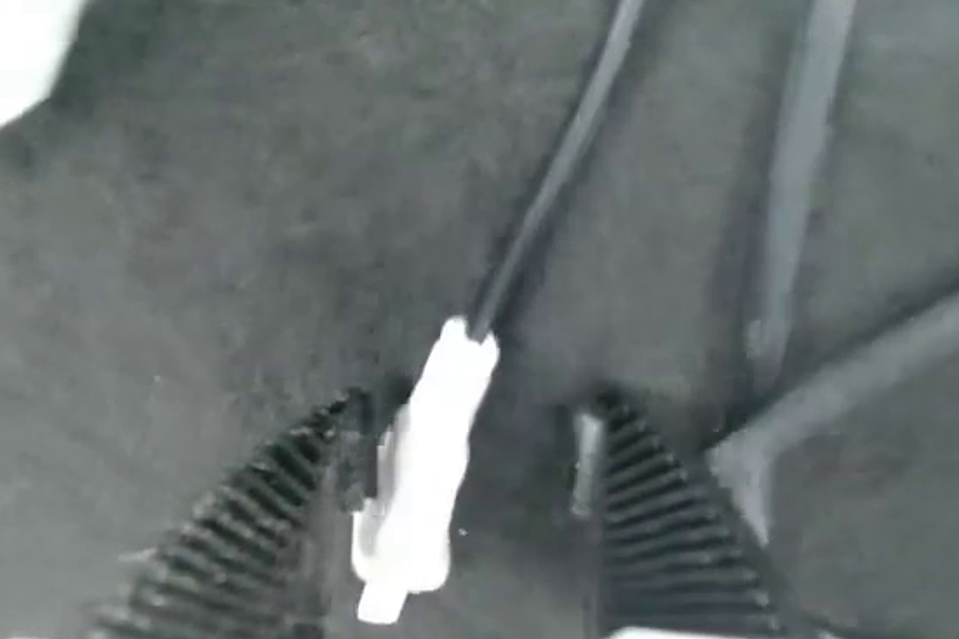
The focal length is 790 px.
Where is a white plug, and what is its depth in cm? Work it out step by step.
Location: (399, 530)
Opposite edges: (378, 462), (462, 481)
Size in the image = sqrt((462 - 378)^2 + (481 - 462)^2) = 86 px
True size: about 1.3 cm
Depth = focal length * true size / size in the image = 790 * 1.3 / 86 = 11.9 cm
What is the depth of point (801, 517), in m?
0.133
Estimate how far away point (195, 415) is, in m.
0.135
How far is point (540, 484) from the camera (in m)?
0.135
